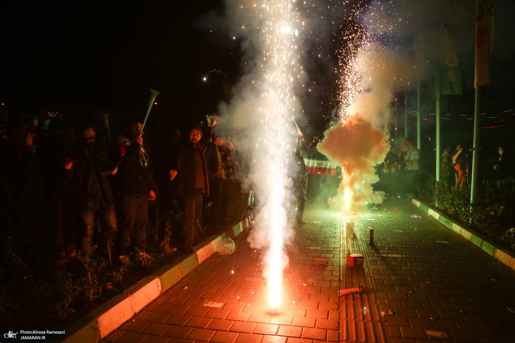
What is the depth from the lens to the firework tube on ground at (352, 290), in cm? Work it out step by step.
Edges: (338, 294), (363, 288)
Physical size across the line of sight ~ 36.8 cm
Size in the image = sqrt((363 - 338)**2 + (294 - 288)**2) = 26 px
Focal length ~ 330 px
Depth = focal length * physical size / size in the image = 330 * 36.8 / 26 = 467.1 cm
